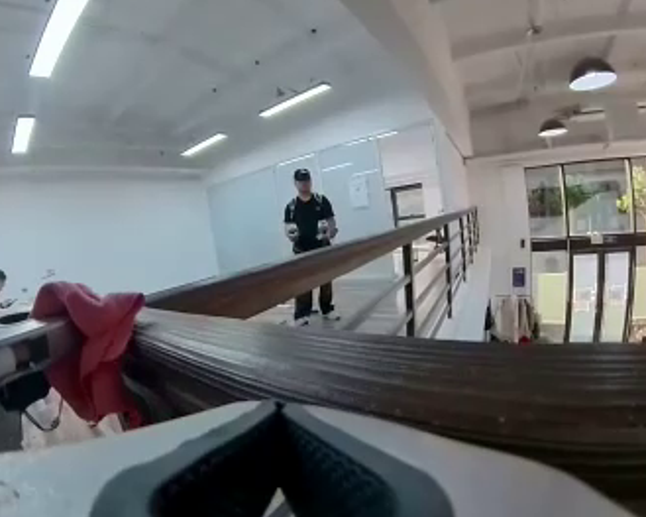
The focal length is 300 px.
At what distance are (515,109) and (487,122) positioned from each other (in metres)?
0.695

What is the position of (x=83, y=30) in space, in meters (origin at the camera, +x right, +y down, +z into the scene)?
(-2.588, -2.616, 2.193)

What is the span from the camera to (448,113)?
3144 mm

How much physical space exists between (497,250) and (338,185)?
14.075ft

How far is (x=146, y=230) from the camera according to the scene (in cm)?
551.7

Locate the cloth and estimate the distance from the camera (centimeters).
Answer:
(91,333), 20.2 centimeters

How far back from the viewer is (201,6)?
2557 millimetres

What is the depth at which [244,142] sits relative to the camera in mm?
5903

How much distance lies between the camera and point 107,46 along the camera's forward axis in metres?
2.602

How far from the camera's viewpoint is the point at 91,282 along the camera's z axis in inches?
180.23

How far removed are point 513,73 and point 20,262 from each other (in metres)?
9.366

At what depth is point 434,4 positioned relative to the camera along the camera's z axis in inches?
113.18

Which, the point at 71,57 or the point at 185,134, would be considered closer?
the point at 71,57

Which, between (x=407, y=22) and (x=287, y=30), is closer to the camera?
(x=407, y=22)

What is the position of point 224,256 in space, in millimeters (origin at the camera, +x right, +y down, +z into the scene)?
(-2263, -50, 6604)

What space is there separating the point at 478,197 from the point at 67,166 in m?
8.587

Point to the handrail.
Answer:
[529,394]

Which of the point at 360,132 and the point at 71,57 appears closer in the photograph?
the point at 71,57

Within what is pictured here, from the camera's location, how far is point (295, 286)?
624 mm
